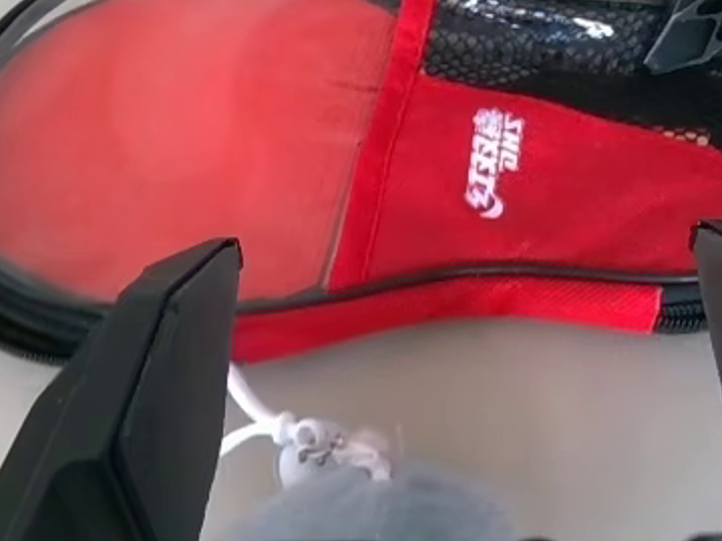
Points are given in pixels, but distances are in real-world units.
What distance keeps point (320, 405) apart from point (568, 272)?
85mm

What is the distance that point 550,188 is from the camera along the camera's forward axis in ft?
0.815

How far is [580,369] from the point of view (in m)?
0.239

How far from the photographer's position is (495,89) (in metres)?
0.265

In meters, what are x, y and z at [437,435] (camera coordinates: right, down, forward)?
(0.023, 0.048, 0.233)

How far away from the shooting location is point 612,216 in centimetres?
24.4

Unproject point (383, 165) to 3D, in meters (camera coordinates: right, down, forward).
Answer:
(0.007, -0.034, 0.257)

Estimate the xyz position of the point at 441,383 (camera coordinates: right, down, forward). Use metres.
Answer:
(0.025, 0.034, 0.241)

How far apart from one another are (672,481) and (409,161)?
12.4cm

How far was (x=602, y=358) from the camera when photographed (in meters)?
0.241

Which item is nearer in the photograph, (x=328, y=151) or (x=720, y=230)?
(x=720, y=230)

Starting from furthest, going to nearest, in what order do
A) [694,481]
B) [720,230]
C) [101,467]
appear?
[694,481] → [720,230] → [101,467]

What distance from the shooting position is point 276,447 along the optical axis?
23.3 centimetres

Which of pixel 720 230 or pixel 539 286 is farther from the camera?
pixel 539 286

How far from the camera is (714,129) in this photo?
25.5 cm

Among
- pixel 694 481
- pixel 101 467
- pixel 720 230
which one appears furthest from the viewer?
pixel 694 481

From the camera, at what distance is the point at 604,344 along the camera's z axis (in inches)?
9.57

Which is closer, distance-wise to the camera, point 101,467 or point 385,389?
point 101,467

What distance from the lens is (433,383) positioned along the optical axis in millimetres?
242

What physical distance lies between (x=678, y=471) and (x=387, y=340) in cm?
9.3

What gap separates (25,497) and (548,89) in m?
0.227

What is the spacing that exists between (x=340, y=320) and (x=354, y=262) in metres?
0.018
